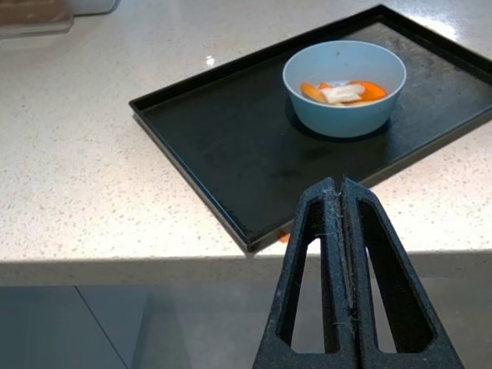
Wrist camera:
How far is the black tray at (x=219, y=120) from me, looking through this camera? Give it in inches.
21.2 in

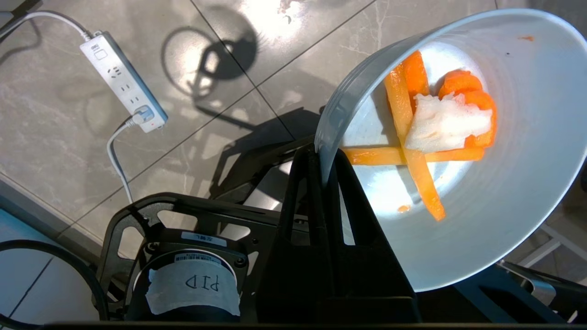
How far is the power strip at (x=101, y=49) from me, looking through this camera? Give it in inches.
23.5 in

